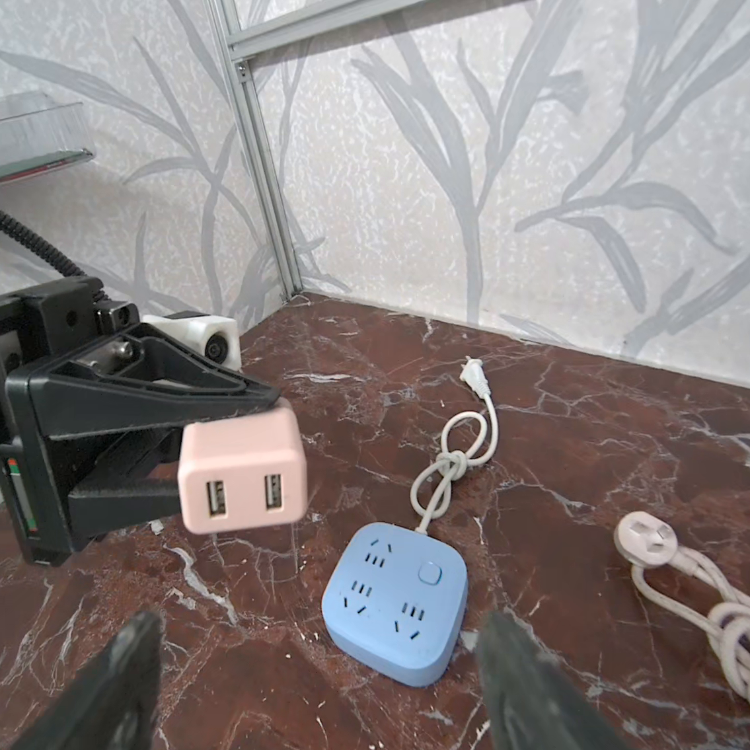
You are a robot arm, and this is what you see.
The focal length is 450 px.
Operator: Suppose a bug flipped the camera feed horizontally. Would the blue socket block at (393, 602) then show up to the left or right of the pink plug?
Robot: left
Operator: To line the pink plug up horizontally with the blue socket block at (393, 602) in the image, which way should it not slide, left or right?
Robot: left
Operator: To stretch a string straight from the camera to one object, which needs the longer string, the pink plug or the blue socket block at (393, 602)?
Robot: the blue socket block
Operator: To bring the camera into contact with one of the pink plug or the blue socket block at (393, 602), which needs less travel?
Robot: the pink plug
